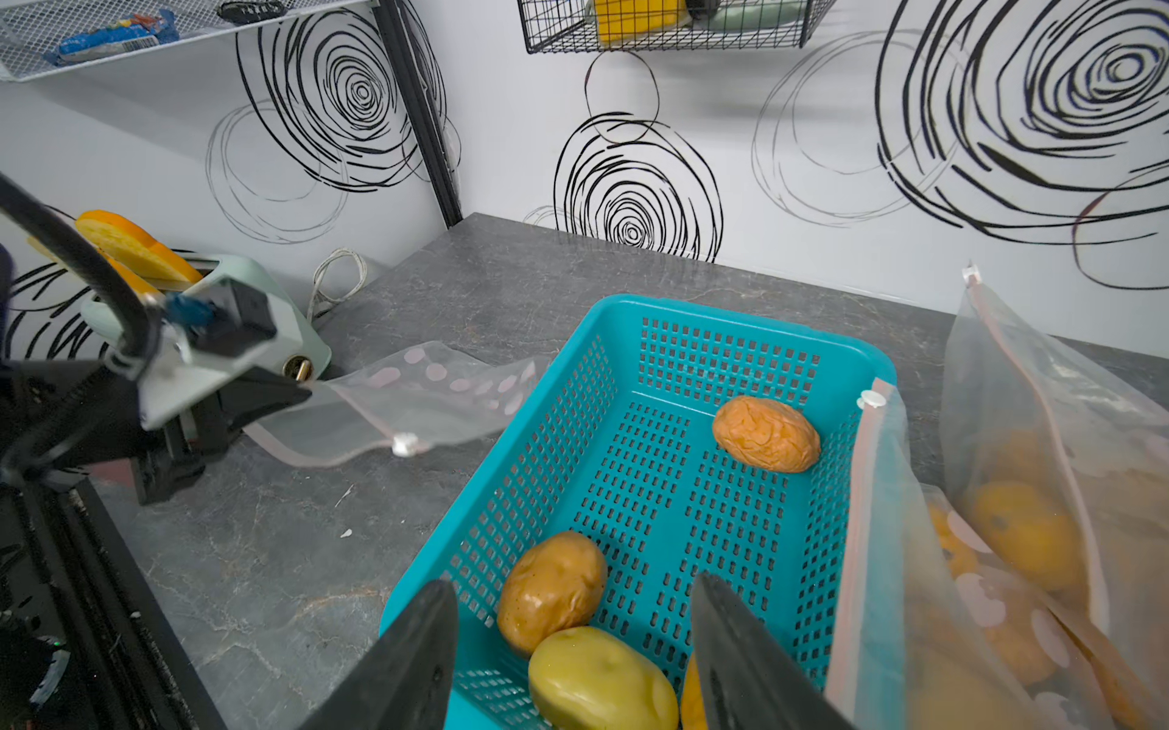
Horizontal move in the image needed to bring the wrinkled orange potato at pixel x=765, y=432 to the brown potato at pixel x=551, y=589: left.
The way the wrinkled orange potato at pixel x=765, y=432 must go, vertically in the frame, to land at the yellow-green potato at pixel x=601, y=683 is down.
Compared with the yellow-green potato at pixel x=601, y=683, the wrinkled orange potato at pixel x=765, y=432 is, in distance from the camera, farther.
Considering only the image's vertical axis, the way the wrinkled orange potato at pixel x=765, y=432 lies from the brown potato at pixel x=551, y=589 is up.
